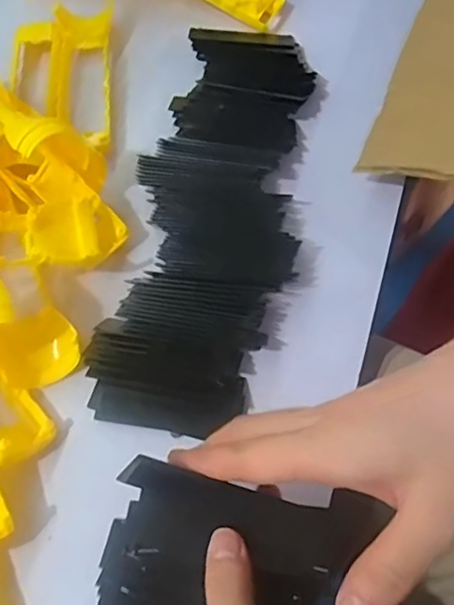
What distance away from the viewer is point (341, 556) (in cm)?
26.8

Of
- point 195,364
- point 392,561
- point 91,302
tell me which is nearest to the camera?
point 392,561

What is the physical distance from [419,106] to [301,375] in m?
0.216

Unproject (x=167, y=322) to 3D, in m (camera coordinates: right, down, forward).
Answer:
(-0.038, 0.013, 0.375)

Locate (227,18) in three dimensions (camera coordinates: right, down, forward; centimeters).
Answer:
(0.0, -25.4, 51.6)

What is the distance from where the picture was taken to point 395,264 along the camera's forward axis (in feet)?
3.786

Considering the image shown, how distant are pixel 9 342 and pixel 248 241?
0.174 meters

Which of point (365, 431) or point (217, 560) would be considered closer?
point (365, 431)

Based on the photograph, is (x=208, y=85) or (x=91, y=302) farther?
(x=208, y=85)

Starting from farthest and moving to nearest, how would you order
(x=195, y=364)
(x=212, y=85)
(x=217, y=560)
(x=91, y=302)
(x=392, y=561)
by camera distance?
1. (x=212, y=85)
2. (x=91, y=302)
3. (x=195, y=364)
4. (x=217, y=560)
5. (x=392, y=561)

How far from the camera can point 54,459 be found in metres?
0.367

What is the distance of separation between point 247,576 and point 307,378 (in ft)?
0.497

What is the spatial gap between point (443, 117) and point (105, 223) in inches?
9.89

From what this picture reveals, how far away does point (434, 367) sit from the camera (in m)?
0.238

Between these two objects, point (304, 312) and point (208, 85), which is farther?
point (208, 85)

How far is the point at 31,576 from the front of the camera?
13.41 inches

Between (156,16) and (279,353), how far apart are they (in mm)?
331

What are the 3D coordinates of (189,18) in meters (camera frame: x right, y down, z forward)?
(-0.033, -0.254, 0.516)

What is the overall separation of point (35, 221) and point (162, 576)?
0.787 ft

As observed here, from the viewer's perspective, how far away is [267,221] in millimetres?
401

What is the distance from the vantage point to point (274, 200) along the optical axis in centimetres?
41.0

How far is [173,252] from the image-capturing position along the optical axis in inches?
15.51

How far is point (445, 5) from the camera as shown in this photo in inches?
17.70
